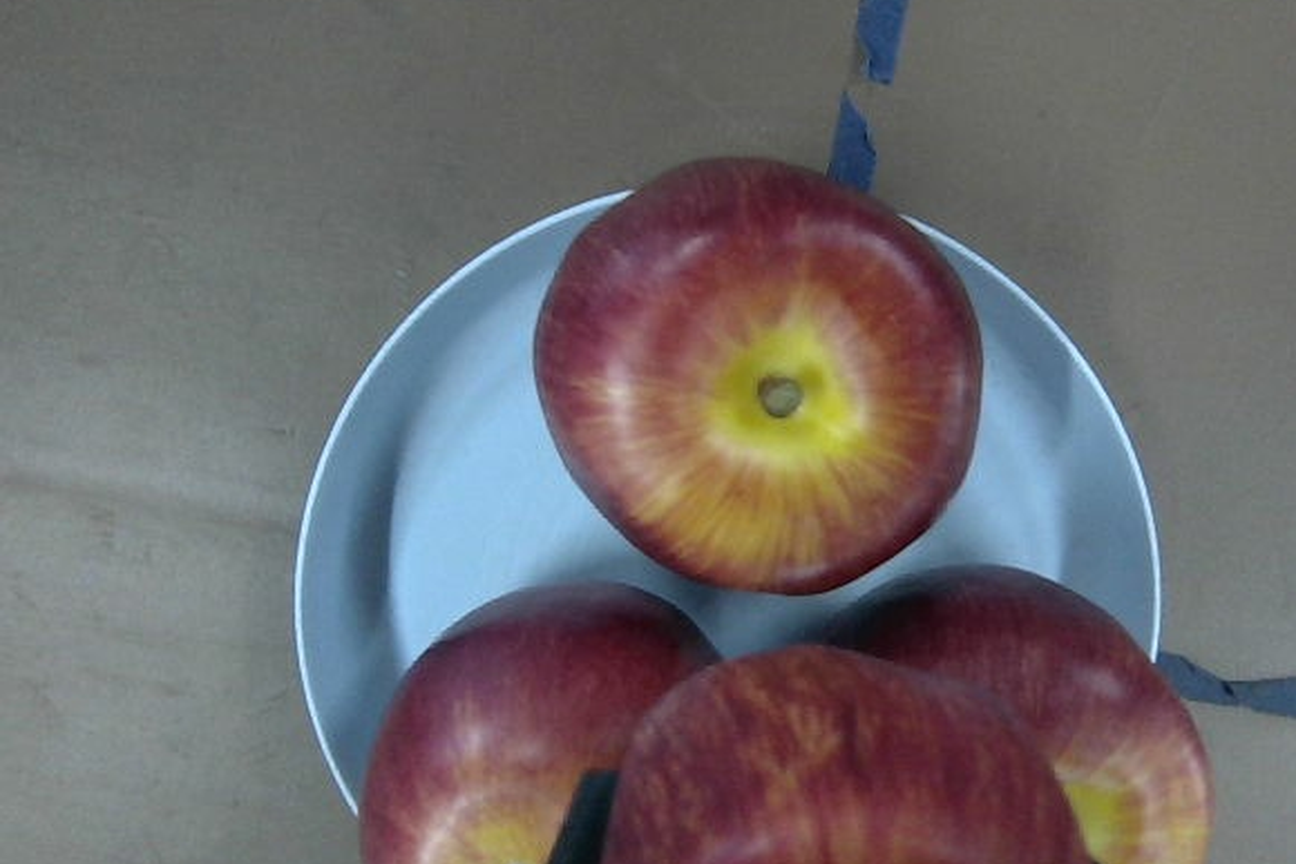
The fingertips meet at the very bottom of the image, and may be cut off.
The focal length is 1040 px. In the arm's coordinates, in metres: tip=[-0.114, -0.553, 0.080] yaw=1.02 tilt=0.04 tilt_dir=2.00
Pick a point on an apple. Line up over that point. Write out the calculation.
Apple: at (850, 827)
Spot straight below the gripper: (767, 675)
Gap right in the picture ≈ 0.001 m
Gap up in the picture ≈ 0.023 m, ignoring height (the point only appears below the landing spot because of the viewpoint)
Picture right, in the arm's axes = (cos(yaw), sin(yaw)) = (cos(1.02), sin(1.02)) = (0.523, 0.852)
Picture up, in the arm's axes = (-sin(yaw), cos(yaw)) = (-0.852, 0.523)
Move = gap right × picture right + gap up × picture up = 0.001 × (0.523, 0.852) + 0.023 × (-0.852, 0.523) = (-0.019, 0.013) m
New position = tip + move = (-0.114, -0.553) + (-0.019, 0.013) = (-0.133, -0.540) m
Distance to move = √((-0.019)² + 0.013²) = 0.023 m
Already lined up (within 0.02 m)? 0.023 ≥ 0.02, so no
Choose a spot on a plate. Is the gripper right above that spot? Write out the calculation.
Plate: at (448, 496)
Spot straight below the gripper: (767, 675)
Gap right in the picture ≈ -0.070 m
Gap up in the picture ≈ 0.045 m
Picture right, in the arm's axes = (cos(yaw), sin(yaw)) = (cos(1.02), sin(1.02)) = (0.523, 0.852)
Picture up, in the arm's axes = (-sin(yaw), cos(yaw)) = (-0.852, 0.523)
Move = gap right × picture right + gap up × picture up = -0.070 × (0.523, 0.852) + 0.045 × (-0.852, 0.523) = (-0.075, -0.036) m
New position = tip + move = (-0.114, -0.553) + (-0.075, -0.036) = (-0.189, -0.589) m
Distance to move = √((-0.075)² + (-0.036)²) = 0.083 m
Lined up (within 0.02 m)? 0.083 ≥ 0.02, so no
